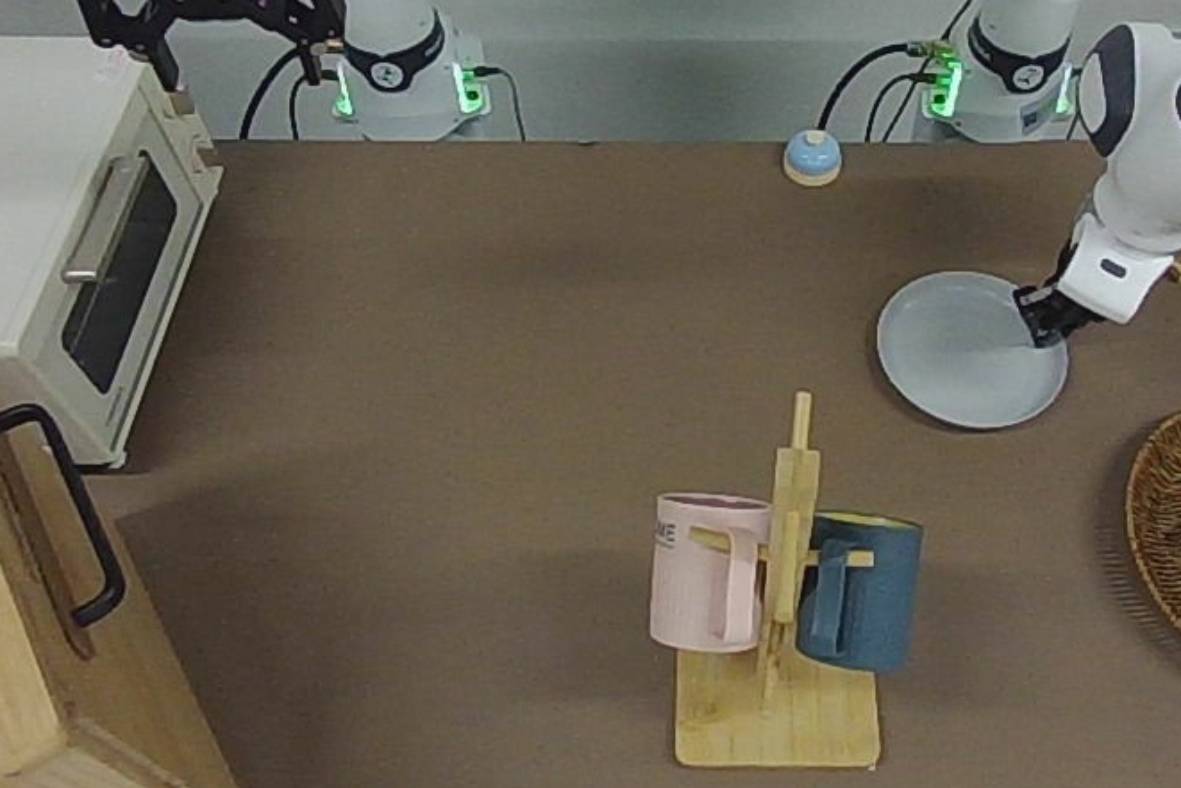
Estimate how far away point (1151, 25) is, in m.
0.867
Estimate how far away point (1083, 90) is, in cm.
90.7
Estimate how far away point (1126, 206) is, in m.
0.865
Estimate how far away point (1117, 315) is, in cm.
89.0
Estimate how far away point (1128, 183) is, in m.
0.848
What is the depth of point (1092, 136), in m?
0.882
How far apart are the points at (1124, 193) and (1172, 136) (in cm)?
7.2
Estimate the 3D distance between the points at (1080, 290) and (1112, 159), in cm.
10.7
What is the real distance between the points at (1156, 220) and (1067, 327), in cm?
24.2
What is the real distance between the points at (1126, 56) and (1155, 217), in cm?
12.9
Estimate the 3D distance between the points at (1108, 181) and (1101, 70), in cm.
8.8
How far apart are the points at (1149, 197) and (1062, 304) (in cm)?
19.0
